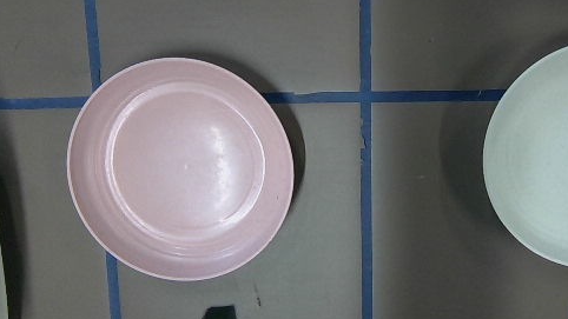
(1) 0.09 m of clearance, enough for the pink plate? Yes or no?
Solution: No
